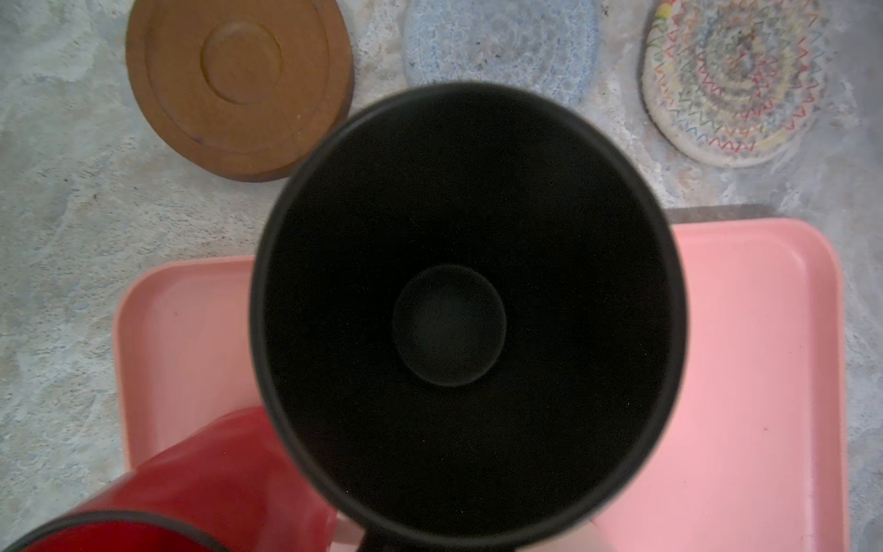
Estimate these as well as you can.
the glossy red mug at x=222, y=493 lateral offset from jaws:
left by 6.3 cm
